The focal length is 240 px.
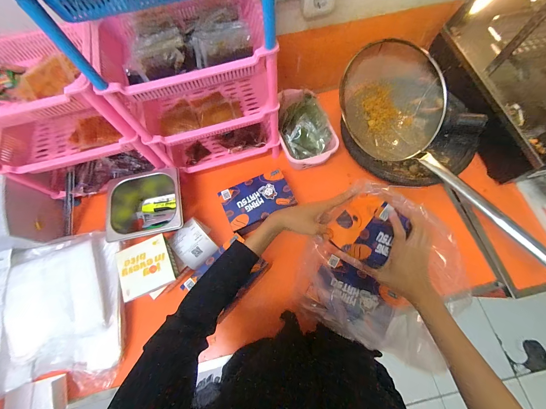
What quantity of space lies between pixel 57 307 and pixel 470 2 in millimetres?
1156

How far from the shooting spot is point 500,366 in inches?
42.33

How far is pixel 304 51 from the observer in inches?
30.06

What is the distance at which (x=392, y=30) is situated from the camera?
697mm

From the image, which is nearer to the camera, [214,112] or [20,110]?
[20,110]

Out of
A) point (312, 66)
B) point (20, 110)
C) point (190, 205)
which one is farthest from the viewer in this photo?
point (312, 66)

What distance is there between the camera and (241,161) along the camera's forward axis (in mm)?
687

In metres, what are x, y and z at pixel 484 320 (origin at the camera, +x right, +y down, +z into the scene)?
(1.044, 0.574, 1.172)

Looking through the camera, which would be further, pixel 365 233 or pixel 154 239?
pixel 154 239

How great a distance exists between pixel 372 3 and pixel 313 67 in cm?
22.2

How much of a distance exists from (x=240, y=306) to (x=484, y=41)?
2.897 feet

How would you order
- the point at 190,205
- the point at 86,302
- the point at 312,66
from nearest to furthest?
the point at 86,302, the point at 190,205, the point at 312,66

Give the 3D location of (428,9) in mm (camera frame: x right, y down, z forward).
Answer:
(415, -520, 633)

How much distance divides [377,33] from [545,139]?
508mm

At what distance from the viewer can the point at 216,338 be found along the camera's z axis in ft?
1.712

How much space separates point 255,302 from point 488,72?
2.678 ft

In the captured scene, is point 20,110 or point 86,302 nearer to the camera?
point 20,110

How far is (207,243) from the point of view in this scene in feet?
1.832

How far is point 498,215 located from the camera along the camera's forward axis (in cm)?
51.8

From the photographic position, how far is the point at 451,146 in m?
0.640

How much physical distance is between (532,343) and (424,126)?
1278mm

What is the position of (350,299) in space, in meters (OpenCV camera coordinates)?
(0.164, 0.200, 0.501)

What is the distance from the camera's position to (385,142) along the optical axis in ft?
2.175
